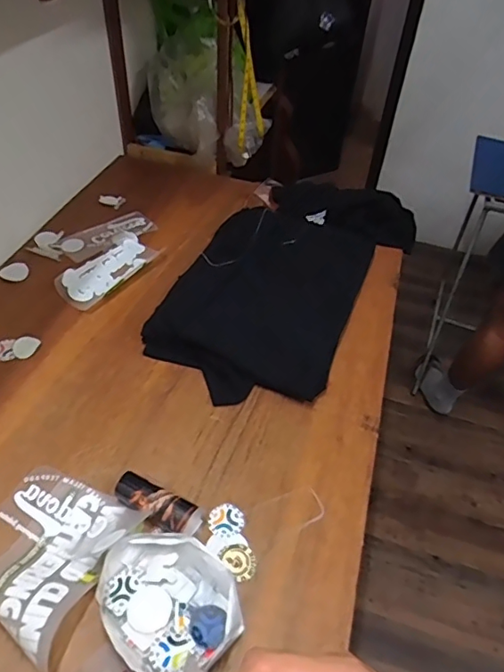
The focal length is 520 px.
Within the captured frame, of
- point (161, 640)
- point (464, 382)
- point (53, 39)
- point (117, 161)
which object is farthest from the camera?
point (464, 382)

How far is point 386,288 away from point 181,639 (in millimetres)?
865

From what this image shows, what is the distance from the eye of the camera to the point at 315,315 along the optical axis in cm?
119.2

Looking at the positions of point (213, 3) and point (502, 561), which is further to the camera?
point (502, 561)

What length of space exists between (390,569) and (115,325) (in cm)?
111.6

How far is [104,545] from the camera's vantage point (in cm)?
73.4

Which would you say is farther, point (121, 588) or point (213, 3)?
point (213, 3)

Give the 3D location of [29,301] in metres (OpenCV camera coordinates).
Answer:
(-0.484, -0.075, 1.131)

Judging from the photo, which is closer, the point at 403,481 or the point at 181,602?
the point at 181,602

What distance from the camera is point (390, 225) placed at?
54.54 inches

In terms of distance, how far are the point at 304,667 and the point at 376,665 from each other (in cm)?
141.7

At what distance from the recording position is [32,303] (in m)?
1.128

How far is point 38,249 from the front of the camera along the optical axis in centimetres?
125.8

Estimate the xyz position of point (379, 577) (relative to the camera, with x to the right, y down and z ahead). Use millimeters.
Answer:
(381, 718, 1548)

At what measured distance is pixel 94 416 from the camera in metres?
0.927

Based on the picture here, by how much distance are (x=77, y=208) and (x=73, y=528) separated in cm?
91.9

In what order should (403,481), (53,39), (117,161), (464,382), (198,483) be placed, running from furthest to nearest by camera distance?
(464,382) > (403,481) > (117,161) > (53,39) > (198,483)

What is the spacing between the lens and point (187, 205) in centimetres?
148.2

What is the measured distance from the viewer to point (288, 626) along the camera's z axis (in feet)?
2.310

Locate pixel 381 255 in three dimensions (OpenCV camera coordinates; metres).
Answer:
(0.328, -0.204, 1.317)

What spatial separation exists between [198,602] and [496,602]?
1.212 metres

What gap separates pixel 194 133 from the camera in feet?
4.909
